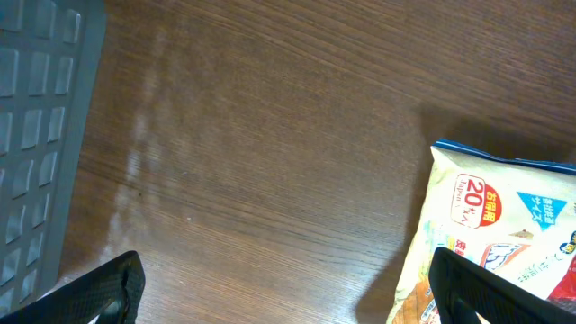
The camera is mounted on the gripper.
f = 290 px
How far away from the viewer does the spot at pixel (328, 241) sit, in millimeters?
276
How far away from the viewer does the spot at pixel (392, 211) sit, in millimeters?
266
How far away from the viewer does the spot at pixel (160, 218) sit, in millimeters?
281
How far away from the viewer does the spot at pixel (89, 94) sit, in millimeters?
256
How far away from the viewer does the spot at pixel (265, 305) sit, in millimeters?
295
